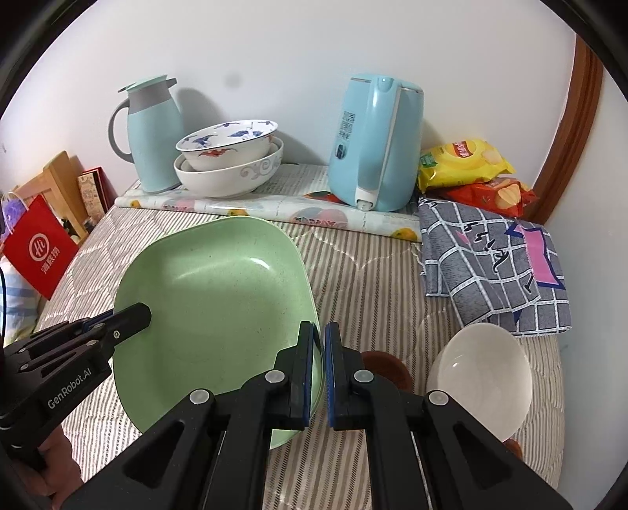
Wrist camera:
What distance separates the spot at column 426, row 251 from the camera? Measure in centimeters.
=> 28.8 cm
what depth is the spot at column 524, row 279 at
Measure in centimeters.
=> 25.1 cm
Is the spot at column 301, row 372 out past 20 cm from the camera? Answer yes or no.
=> No
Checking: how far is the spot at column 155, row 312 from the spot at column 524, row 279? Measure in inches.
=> 16.8 in
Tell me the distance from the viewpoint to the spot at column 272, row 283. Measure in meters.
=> 0.157 m
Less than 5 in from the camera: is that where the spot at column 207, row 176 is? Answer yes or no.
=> No
